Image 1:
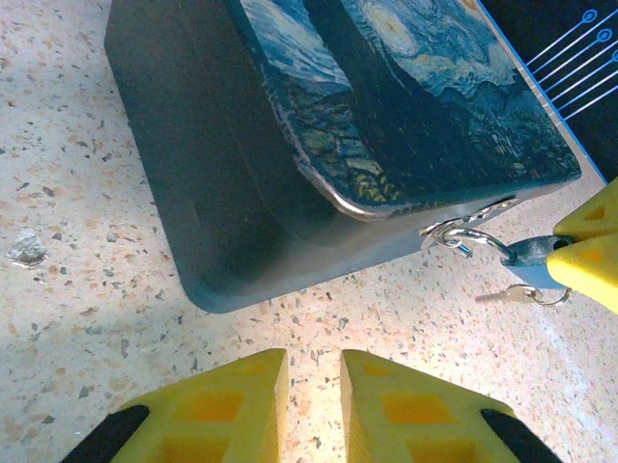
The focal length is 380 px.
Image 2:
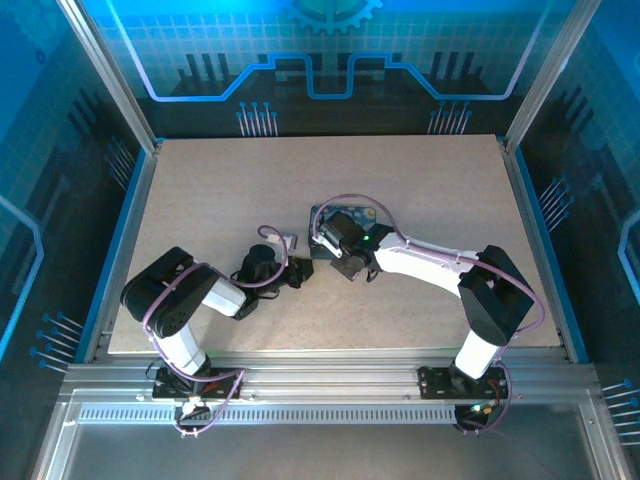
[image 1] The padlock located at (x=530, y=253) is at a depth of 0.134 metres.
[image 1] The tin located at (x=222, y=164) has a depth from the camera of 0.086 metres.
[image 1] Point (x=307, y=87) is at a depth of 0.076 metres.
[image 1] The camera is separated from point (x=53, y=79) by 0.128 metres.
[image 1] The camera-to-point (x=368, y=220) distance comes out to 0.071 metres.
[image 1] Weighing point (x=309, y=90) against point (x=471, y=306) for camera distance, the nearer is point (x=309, y=90).
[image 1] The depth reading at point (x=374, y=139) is 0.081 metres.
